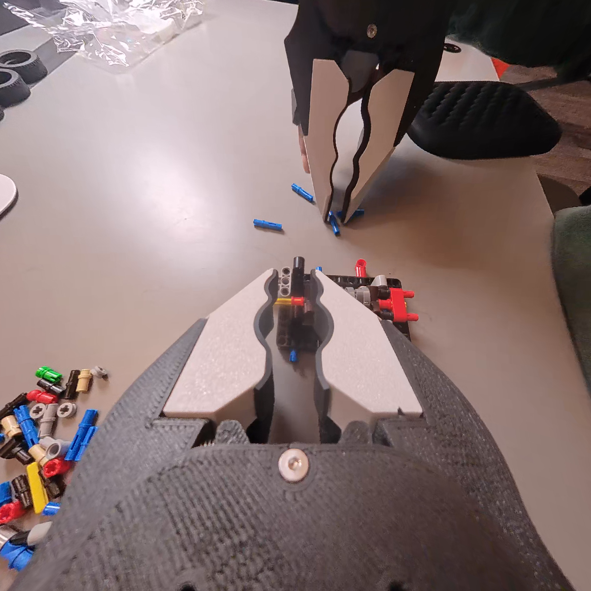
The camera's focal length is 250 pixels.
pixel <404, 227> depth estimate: 8.8 inches
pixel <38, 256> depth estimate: 7.2 inches
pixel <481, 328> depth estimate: 7.2 inches
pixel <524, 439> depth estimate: 6.0 inches
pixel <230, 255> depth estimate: 7.7 inches
